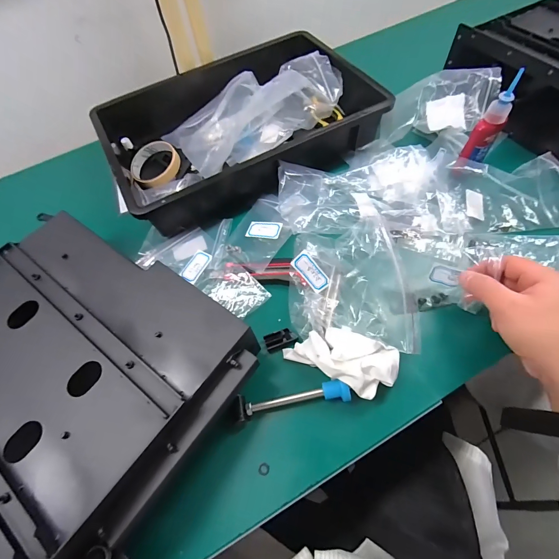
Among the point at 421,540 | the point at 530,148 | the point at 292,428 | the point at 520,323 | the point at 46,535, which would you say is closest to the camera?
the point at 46,535

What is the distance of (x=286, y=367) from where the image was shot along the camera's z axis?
0.389m

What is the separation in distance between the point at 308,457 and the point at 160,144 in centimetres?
54.8

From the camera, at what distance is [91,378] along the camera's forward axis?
0.983 ft

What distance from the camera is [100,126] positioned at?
0.518 meters

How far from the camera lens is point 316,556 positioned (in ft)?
1.276

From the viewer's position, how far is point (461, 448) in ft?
1.664

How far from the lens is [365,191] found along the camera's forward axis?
49.0 centimetres

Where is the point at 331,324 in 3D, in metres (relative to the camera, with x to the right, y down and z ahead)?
(0.065, 0.056, 0.389)

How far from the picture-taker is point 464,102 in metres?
0.524

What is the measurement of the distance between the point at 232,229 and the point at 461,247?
331 millimetres

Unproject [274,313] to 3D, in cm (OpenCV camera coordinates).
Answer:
(-0.6, 4.4, 41.5)

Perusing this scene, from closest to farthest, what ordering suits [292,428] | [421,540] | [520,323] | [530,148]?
1. [520,323]
2. [292,428]
3. [421,540]
4. [530,148]

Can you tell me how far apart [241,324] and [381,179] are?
347mm

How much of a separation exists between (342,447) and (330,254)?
0.213 m

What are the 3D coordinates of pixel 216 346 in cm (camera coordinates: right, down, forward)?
(-6.1, 6.5, 30.1)

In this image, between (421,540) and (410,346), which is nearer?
(410,346)

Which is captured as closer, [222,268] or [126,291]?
[126,291]

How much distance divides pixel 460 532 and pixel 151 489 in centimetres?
40.0

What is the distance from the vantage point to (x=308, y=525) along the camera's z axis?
20.21 inches

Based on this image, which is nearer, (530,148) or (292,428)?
(292,428)

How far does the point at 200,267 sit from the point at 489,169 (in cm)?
43.8

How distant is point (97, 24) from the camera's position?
0.601m
